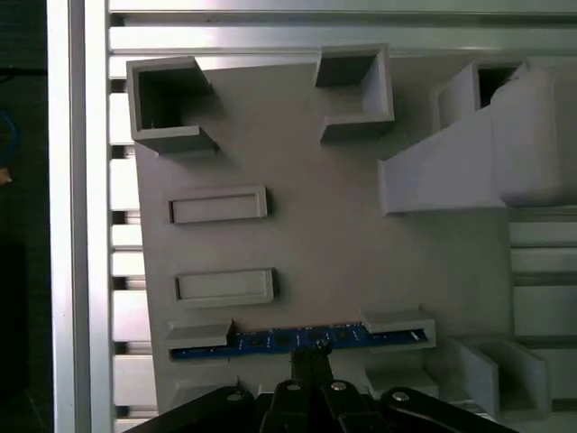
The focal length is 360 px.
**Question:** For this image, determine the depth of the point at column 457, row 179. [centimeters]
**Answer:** 12.1 cm

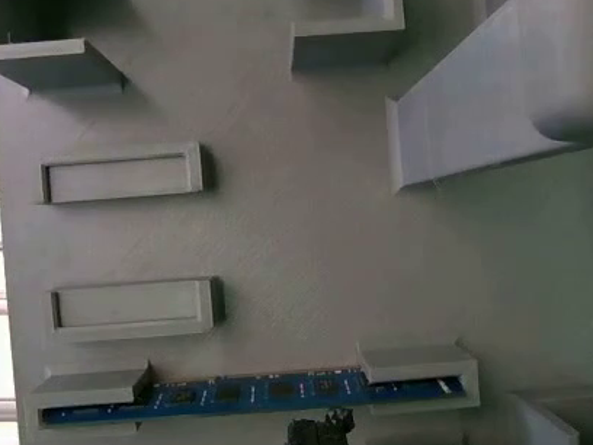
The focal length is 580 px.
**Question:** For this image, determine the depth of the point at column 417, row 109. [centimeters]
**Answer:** 17.4 cm

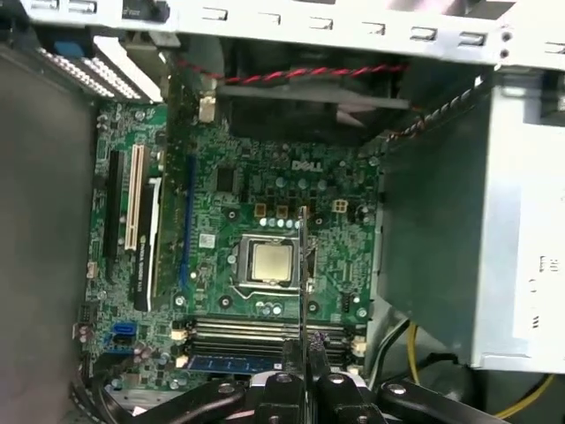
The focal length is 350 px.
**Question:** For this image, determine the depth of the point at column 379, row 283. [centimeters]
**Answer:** 31.1 cm

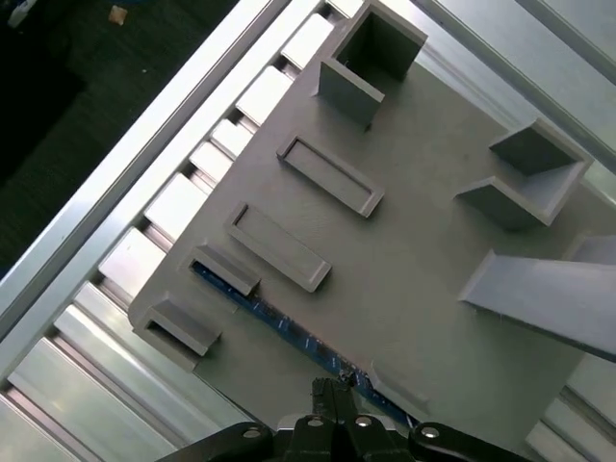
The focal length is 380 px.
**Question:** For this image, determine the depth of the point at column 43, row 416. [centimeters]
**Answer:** 21.2 cm

